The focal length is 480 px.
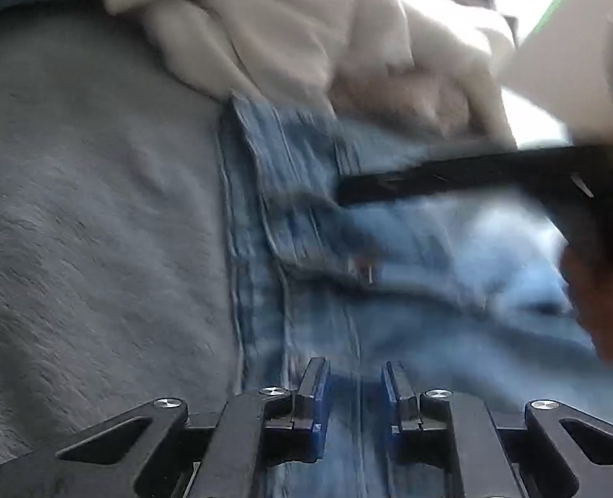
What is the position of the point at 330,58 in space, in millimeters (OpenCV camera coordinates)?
(19, -166, 399)

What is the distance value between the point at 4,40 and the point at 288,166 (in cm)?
25.9

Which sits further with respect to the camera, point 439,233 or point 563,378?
point 439,233

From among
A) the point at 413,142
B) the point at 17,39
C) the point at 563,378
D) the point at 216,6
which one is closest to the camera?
the point at 563,378

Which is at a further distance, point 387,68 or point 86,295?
point 387,68

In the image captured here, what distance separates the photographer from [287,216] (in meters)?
0.29

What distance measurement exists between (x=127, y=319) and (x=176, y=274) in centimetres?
3.8

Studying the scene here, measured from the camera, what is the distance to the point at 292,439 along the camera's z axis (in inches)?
3.73

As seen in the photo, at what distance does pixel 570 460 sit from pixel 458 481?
1.9 cm

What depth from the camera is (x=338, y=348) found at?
231 millimetres

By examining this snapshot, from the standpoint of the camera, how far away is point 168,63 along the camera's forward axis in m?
0.38

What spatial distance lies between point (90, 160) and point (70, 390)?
146mm

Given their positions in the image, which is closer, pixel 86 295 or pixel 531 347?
pixel 86 295

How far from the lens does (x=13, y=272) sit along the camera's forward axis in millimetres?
189

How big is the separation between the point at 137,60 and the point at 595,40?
6.412 feet

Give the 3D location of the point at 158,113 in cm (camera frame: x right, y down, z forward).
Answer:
(-10.6, -9.5, 32.3)

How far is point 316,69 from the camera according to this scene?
15.22 inches

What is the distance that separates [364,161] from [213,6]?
20.5cm

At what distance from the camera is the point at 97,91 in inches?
12.28

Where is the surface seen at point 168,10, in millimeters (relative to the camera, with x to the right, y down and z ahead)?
(-130, -216, 391)

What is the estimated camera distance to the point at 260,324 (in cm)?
22.8

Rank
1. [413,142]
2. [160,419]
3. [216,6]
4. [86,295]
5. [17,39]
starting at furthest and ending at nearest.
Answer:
1. [413,142]
2. [216,6]
3. [17,39]
4. [86,295]
5. [160,419]

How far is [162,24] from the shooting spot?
1.273 ft
